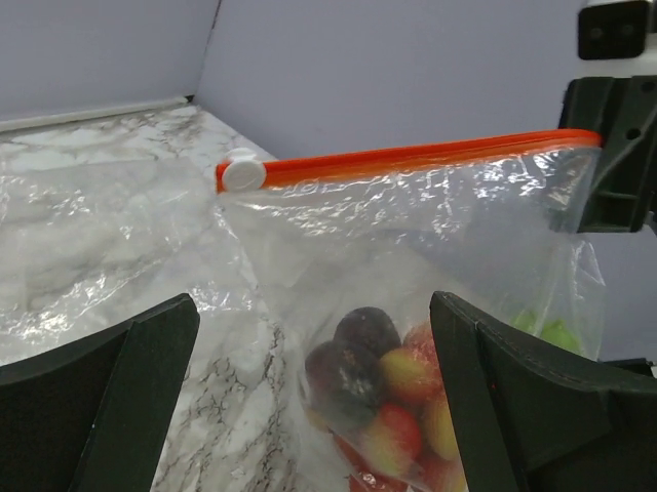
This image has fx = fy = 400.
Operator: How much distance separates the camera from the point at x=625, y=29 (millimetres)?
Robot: approximately 268mm
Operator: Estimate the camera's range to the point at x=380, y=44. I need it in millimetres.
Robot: approximately 640mm
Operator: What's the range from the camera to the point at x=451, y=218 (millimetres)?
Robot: approximately 213mm
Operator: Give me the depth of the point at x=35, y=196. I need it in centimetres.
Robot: approximately 41.4cm
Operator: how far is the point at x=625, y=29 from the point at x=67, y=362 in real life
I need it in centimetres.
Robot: approximately 35.7cm
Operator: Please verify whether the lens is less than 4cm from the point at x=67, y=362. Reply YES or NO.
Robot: NO
